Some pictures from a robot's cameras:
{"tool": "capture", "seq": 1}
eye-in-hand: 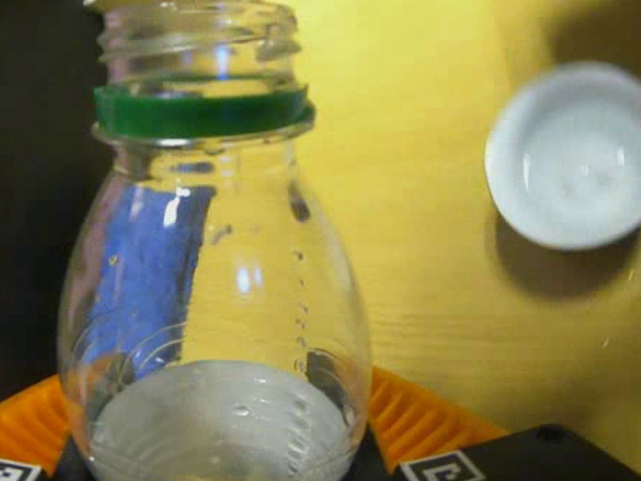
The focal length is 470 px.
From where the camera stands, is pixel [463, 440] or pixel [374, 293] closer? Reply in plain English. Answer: When pixel [463, 440] and pixel [374, 293] are compared by distance to the camera, the closer is pixel [463, 440].
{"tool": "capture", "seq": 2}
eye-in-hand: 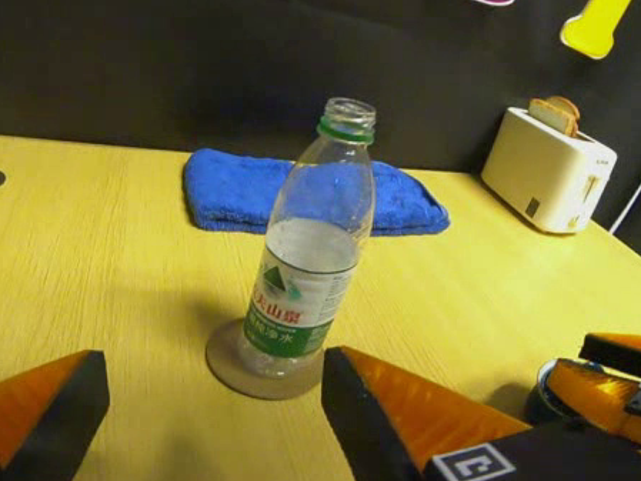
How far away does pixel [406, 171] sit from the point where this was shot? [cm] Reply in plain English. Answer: The distance from the camera to pixel [406, 171] is 72.1 centimetres.
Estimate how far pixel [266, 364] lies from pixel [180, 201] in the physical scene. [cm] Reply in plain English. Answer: The straight-line distance between pixel [180, 201] and pixel [266, 364] is 27.0 centimetres.
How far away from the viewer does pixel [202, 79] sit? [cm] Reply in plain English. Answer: Pixel [202, 79] lies at roughly 49.8 centimetres from the camera.
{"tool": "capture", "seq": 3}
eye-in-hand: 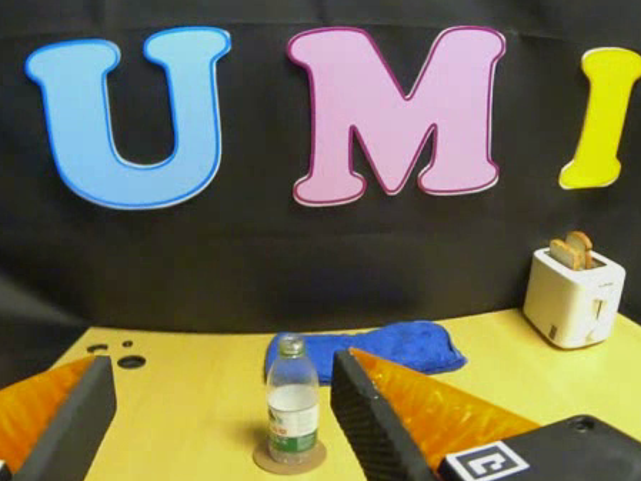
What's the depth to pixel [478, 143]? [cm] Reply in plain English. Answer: The z-distance from the camera to pixel [478, 143] is 72.7 centimetres.
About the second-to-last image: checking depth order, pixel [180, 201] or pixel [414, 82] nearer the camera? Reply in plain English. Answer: Between pixel [180, 201] and pixel [414, 82], the lens is nearest to pixel [180, 201].
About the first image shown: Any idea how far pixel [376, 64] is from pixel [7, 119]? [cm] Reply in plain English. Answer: Going straight from pixel [376, 64] to pixel [7, 119] covers 35.9 centimetres.
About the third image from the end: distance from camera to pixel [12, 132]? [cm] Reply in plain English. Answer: The picture puts pixel [12, 132] at a depth of 36.5 centimetres.
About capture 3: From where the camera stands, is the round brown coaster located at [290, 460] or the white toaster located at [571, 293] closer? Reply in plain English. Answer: When the round brown coaster located at [290, 460] and the white toaster located at [571, 293] are compared by distance to the camera, the closer is the round brown coaster.
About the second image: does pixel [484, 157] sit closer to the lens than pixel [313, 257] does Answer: no
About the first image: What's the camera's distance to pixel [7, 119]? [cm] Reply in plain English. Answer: Pixel [7, 119] sits 36.2 centimetres from the camera.
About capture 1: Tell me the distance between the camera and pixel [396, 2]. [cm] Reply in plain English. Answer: Pixel [396, 2] appears at a camera distance of 30.8 centimetres.
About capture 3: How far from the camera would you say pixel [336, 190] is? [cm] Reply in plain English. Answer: The z-distance from the camera to pixel [336, 190] is 73.2 centimetres.
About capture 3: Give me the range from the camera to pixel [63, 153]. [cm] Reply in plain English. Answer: In camera coordinates, pixel [63, 153] has a depth of 65.2 centimetres.
